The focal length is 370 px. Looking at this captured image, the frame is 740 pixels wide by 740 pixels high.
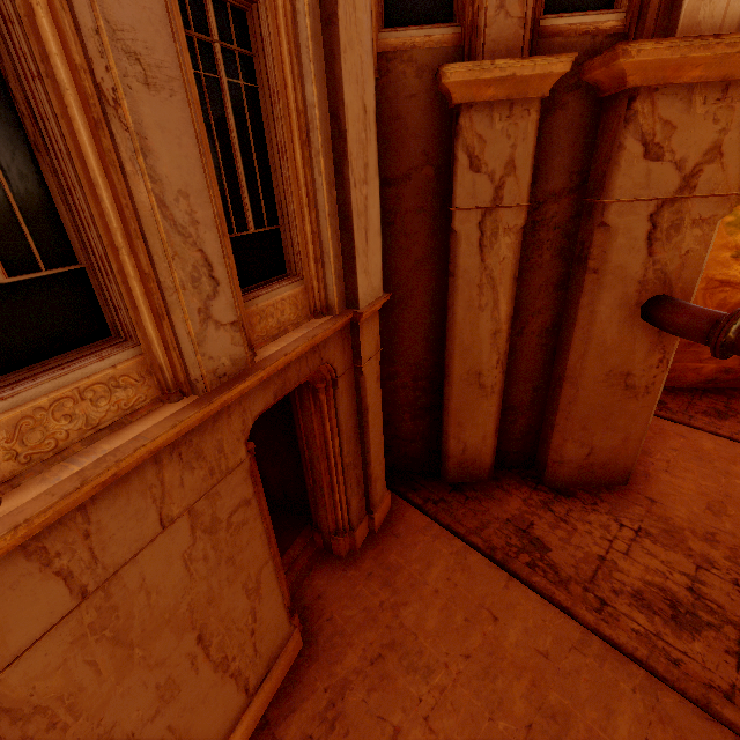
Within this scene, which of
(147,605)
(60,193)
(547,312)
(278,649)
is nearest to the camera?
(60,193)

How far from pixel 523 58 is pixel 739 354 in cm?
489

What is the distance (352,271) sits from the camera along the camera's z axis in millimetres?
4984

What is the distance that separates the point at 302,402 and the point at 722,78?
7.04 m

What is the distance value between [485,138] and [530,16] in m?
1.48

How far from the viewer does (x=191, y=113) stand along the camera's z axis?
9.05 feet

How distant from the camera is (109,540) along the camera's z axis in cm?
273

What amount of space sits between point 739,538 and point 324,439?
25.8 feet

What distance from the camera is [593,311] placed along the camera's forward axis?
6.30 meters

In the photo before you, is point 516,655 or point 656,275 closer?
point 516,655

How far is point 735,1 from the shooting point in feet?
15.3

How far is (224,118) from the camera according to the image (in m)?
3.55

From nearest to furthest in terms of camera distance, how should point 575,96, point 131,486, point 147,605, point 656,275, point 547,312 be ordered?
1. point 131,486
2. point 147,605
3. point 575,96
4. point 656,275
5. point 547,312

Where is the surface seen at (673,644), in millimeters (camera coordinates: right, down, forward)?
(4412, 3992, 5379)

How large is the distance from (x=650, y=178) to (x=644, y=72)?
4.41 ft

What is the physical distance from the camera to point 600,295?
617 centimetres

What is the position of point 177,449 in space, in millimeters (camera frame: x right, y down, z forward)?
(-1631, 671, 3135)

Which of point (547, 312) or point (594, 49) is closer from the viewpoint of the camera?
point (594, 49)

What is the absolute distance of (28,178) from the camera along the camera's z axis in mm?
2346

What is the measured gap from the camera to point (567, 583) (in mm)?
6258

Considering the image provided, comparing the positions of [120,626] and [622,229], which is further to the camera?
[622,229]

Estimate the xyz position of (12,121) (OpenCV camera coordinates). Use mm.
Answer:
(-2165, -1500, 2238)

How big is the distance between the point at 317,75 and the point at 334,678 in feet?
25.0
